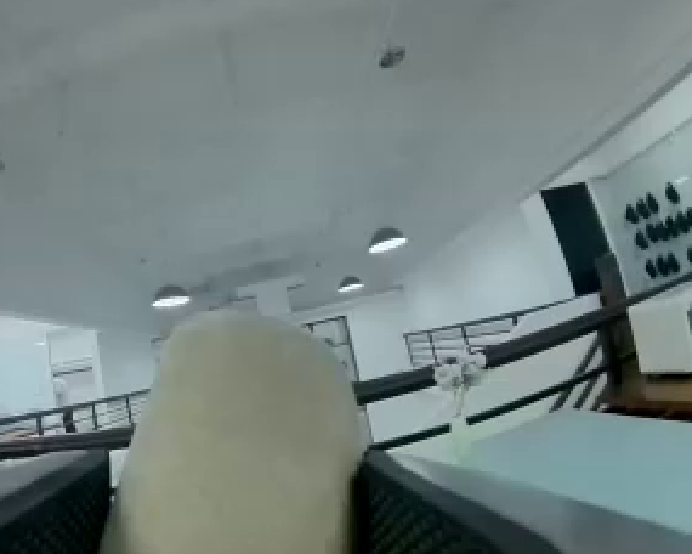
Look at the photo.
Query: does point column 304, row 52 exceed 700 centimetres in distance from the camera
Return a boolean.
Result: false
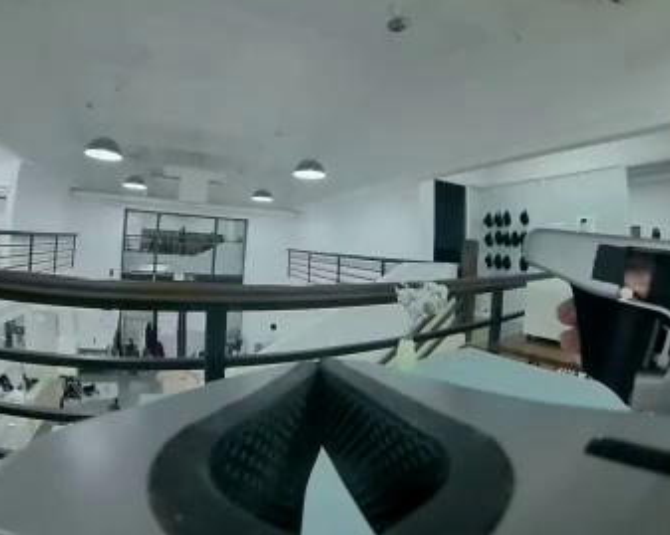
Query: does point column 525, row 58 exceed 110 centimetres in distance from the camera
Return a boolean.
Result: true
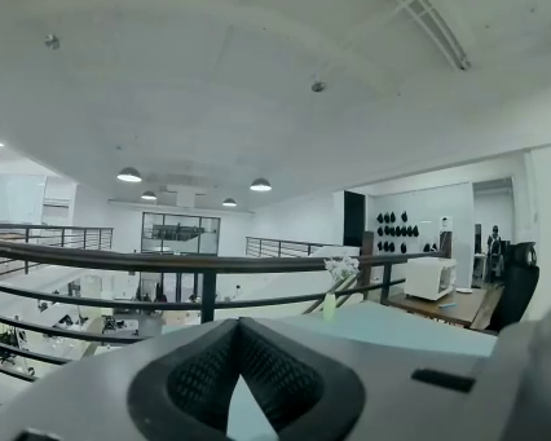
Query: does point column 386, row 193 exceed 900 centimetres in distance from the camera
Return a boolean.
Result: false
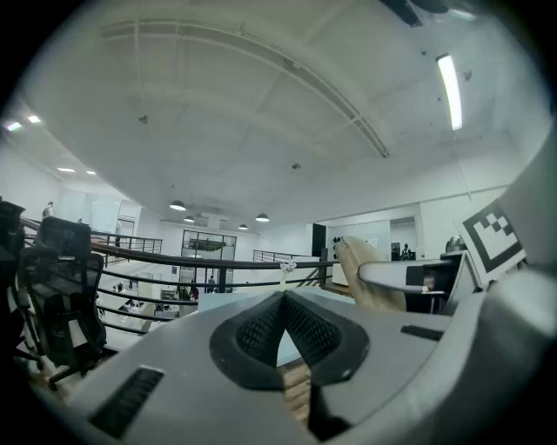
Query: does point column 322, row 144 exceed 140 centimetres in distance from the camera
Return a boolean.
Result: true
